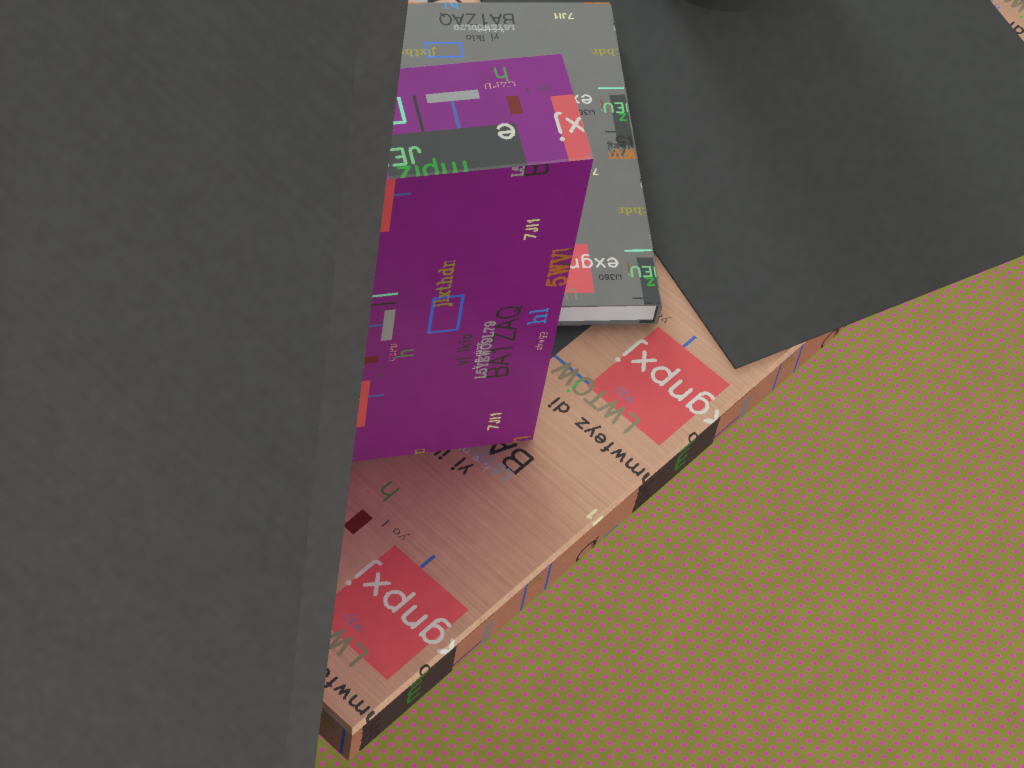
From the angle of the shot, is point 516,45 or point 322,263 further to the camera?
point 516,45

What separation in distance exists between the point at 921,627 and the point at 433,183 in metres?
1.319

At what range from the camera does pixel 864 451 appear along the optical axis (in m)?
2.459

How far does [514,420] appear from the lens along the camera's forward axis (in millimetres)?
1293

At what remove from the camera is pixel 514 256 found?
46.66 inches

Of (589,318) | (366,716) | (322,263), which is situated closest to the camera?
(322,263)

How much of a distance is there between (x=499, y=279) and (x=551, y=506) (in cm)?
14.2

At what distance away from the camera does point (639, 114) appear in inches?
56.55

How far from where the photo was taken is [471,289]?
1.198 meters

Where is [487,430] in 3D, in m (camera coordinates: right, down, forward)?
(-0.012, 0.022, 1.295)

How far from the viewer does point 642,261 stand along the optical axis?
4.460 feet

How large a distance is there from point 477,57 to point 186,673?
416 millimetres

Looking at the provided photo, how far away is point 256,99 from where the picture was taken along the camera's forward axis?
833 millimetres

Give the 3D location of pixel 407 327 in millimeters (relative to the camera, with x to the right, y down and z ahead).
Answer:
(-46, -25, 1211)

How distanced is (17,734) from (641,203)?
0.409 meters

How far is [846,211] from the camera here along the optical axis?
1.414 metres

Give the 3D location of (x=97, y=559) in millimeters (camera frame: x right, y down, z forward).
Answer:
(-173, 73, 1148)

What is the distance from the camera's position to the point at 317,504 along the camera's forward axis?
38.40 inches

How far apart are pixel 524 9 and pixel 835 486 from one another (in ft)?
3.491

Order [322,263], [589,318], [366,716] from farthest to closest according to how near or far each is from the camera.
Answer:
[589,318] → [366,716] → [322,263]

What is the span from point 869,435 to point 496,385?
124.9 cm

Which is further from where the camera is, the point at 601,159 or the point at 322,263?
the point at 601,159

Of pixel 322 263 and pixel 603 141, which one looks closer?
pixel 322 263
